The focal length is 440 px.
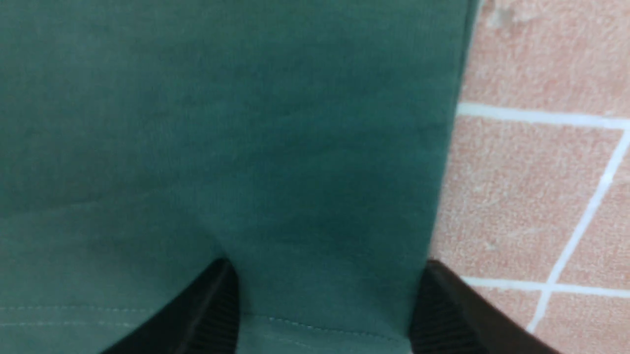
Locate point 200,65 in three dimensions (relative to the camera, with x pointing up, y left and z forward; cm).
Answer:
(2.3, 2.3, 8.8)

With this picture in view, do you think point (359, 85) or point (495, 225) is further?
point (495, 225)

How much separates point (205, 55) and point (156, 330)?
0.052 m

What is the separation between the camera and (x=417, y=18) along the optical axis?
0.080 m

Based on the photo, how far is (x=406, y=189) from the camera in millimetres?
99

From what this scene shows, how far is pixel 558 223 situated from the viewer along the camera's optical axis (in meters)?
0.108

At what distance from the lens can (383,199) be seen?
0.101 m

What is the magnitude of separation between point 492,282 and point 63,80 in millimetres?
113

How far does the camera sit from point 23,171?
0.100 m

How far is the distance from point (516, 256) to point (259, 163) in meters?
0.070

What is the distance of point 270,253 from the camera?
10.9 centimetres

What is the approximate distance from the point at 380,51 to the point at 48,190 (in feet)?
0.265

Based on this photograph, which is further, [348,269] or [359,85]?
[348,269]

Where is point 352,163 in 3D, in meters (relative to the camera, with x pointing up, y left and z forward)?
(0.004, -0.008, 0.097)

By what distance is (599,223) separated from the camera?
0.354 ft

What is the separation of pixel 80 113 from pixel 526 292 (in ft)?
0.389

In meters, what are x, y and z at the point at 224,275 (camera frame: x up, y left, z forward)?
(-0.022, 0.022, 0.104)

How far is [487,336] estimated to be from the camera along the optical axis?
0.262ft

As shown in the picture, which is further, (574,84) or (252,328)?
(252,328)

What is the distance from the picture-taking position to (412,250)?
0.354 feet
